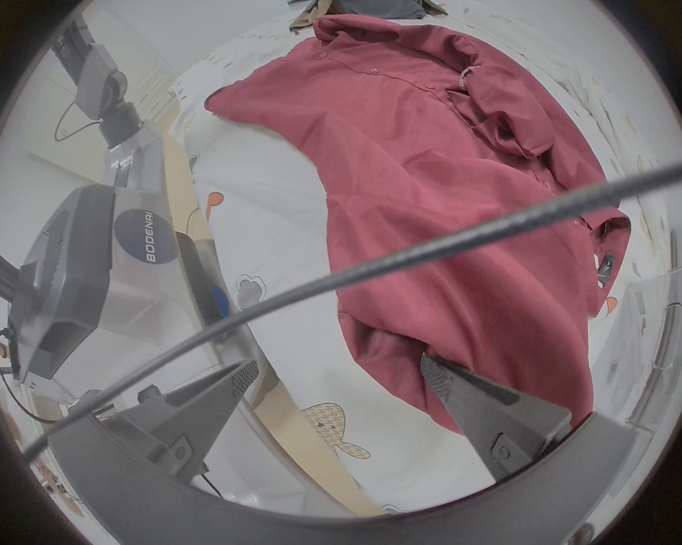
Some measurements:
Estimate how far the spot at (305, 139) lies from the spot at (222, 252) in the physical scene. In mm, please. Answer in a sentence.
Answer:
Between the spot at (222, 252) and the spot at (305, 139), the distance is 157 mm.
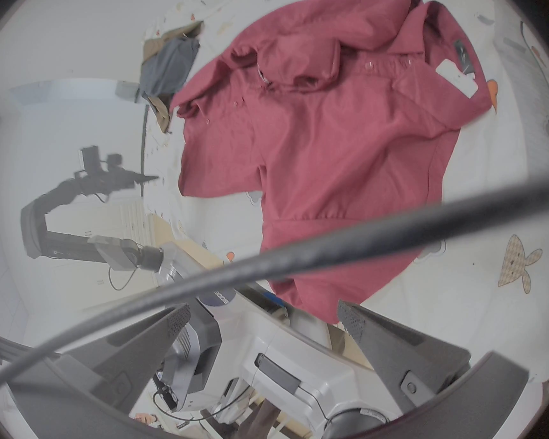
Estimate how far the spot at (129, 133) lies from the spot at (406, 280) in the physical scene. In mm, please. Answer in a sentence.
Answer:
Between the spot at (406, 280) and the spot at (129, 133), the distance is 3877 mm.
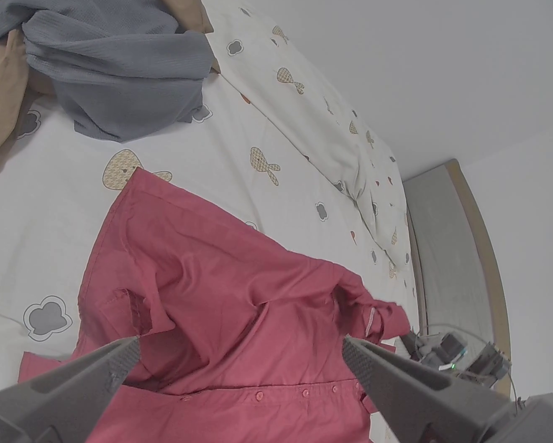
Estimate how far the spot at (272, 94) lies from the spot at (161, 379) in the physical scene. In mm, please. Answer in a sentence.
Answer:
Between the spot at (161, 379) and the spot at (272, 94), the distance is 567 mm.
